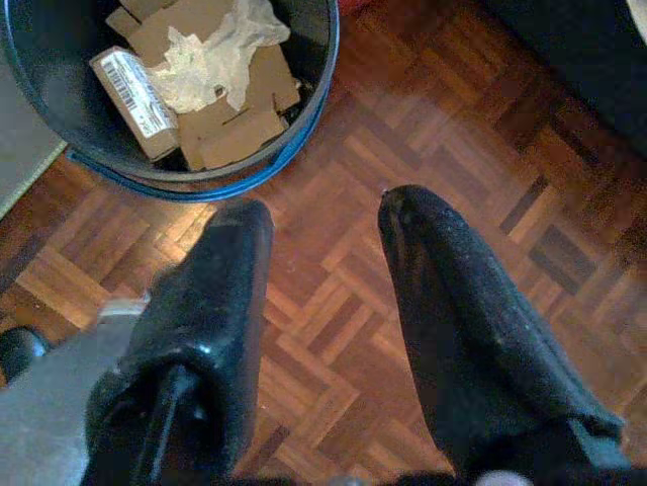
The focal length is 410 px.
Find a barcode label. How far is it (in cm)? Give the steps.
Position in the image: (131, 82)
Opposite edges: (113, 53), (161, 130)
Span in pixels = sqrt((161 - 113)^2 + (130 - 53)^2) = 91 px
Actual span ≈ 9.6 cm
Distance = focal length * actual span / span in pixels = 410 * 9.6 / 91 = 43.3 cm
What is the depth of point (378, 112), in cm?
64.5
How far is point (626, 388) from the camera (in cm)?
71.8
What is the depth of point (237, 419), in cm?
6.3
